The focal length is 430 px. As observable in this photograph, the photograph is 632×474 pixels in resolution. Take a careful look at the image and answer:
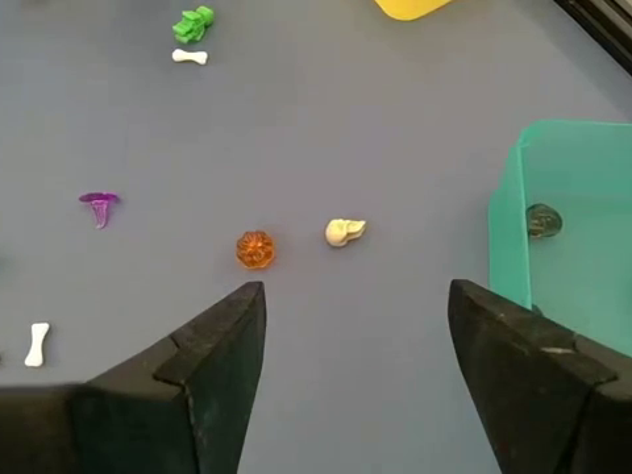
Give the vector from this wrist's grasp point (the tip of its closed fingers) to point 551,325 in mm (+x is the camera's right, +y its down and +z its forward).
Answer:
(33, -1, -30)

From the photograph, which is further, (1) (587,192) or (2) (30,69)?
(2) (30,69)

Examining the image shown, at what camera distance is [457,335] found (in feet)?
0.335

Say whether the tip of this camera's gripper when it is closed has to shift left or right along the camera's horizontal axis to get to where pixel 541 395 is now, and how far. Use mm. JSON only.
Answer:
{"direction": "right", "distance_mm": 26}

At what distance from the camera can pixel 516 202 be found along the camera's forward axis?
20.8 centimetres

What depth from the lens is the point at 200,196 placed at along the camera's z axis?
0.918 ft

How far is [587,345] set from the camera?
71 mm

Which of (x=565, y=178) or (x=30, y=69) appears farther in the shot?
(x=30, y=69)

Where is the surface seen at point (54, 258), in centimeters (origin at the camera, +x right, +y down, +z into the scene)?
(-16.6, 1.4, 27.2)

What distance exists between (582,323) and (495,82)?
16.8 cm

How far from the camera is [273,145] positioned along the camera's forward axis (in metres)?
0.289

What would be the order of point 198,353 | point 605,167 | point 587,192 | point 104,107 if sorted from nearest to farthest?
point 198,353 < point 605,167 < point 587,192 < point 104,107

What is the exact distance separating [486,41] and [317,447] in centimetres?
29.2

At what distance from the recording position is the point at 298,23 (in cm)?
32.1

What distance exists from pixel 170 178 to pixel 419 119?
172 millimetres

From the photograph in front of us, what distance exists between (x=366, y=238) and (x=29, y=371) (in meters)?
0.215

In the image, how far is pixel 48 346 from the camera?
25.4 cm

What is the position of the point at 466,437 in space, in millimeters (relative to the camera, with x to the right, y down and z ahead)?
(81, 107, 228)

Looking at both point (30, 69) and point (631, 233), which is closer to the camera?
point (631, 233)

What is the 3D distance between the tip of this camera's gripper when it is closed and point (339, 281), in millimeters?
149

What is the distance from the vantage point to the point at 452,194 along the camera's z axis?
0.272 metres

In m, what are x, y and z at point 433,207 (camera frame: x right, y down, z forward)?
(0.074, -0.019, 0.270)

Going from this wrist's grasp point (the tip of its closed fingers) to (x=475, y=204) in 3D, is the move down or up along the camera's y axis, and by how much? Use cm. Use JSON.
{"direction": "up", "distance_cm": 3.8}

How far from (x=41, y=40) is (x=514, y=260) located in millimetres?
369

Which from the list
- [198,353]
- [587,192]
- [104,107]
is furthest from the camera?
[104,107]

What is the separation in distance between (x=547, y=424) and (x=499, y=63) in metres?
0.293

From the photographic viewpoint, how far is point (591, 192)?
26.4 cm
